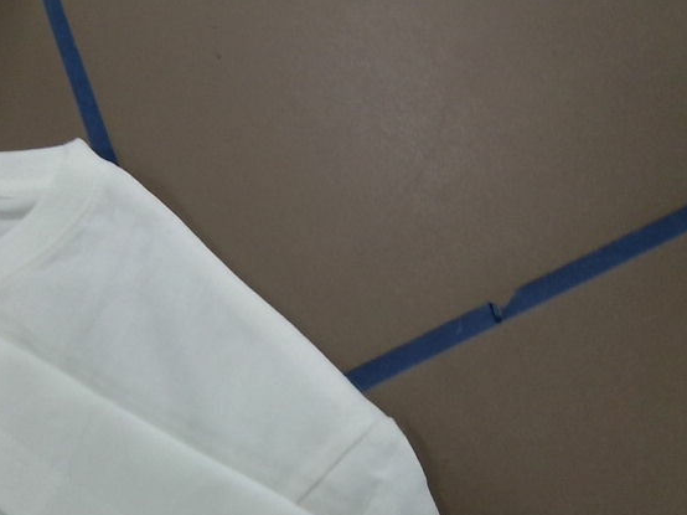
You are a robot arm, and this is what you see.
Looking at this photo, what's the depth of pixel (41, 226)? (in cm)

27.3 centimeters

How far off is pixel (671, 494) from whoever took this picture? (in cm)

20.1 centimeters

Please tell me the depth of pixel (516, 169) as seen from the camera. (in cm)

25.6 centimeters

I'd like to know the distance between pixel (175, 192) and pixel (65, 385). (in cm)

9.8 centimeters

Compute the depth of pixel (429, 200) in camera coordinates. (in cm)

25.6 centimeters

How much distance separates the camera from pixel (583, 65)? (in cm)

27.2 centimeters

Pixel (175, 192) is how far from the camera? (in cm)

27.2 centimeters

